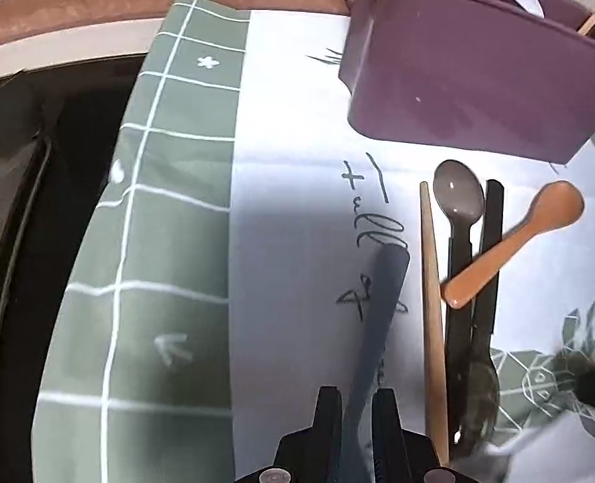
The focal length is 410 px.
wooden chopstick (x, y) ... (432, 345)
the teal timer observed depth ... Not in frame
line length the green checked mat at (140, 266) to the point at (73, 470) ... 8.3 centimeters
